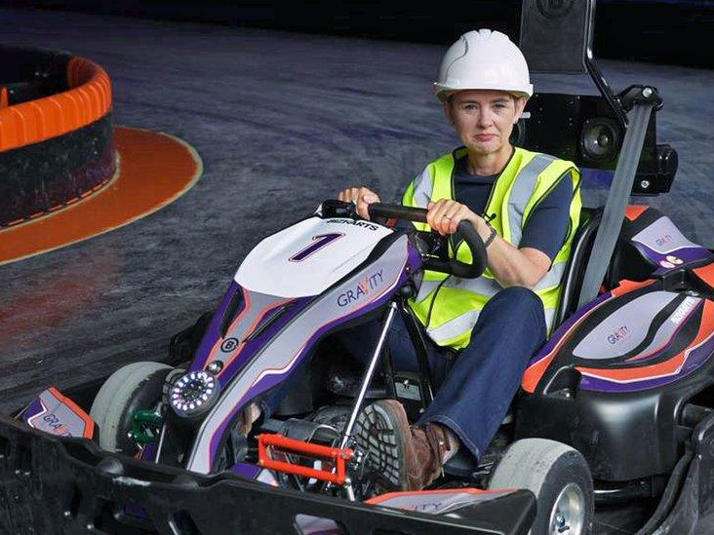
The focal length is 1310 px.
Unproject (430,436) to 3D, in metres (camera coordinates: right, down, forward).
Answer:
(0.15, 0.34, 2.61)

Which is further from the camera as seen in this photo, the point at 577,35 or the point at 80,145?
the point at 80,145

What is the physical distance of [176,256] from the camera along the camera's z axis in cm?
541

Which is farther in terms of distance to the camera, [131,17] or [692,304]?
[131,17]

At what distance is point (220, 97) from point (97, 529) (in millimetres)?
7504

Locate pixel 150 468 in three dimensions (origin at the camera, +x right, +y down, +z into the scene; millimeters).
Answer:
(-368, 358, 2334)

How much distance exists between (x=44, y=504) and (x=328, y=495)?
0.57 metres

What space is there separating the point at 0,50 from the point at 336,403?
6.47 metres

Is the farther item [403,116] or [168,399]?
[403,116]

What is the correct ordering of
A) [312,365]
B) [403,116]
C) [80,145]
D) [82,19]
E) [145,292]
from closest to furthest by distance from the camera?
1. [312,365]
2. [145,292]
3. [80,145]
4. [403,116]
5. [82,19]

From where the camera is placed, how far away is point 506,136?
3.11m

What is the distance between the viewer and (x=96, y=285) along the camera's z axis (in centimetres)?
499

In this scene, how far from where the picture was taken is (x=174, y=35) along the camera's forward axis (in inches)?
548

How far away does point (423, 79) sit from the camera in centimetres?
1034

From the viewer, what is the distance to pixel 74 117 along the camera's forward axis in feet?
20.8

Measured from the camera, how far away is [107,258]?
5385 millimetres

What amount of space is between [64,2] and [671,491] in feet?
51.8

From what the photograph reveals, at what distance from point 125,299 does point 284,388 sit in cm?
222

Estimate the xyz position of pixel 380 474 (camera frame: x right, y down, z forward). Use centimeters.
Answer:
(5, 41, 257)

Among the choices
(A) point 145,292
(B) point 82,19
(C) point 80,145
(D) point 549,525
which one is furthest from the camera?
(B) point 82,19

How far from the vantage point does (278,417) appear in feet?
9.79

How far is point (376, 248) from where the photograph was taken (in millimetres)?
2734

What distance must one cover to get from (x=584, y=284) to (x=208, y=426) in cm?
112
